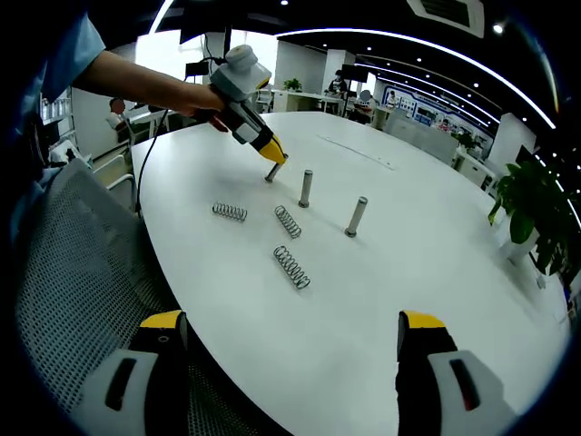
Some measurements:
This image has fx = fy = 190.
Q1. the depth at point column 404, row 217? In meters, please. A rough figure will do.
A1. 0.31 meters

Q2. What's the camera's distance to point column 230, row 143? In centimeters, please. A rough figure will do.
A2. 49 centimeters

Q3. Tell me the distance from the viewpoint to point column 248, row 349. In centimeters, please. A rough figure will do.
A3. 13 centimeters

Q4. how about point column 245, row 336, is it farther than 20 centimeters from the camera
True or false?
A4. false

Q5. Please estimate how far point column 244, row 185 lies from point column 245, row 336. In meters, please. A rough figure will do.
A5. 0.25 meters

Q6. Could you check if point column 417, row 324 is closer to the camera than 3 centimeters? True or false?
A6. false

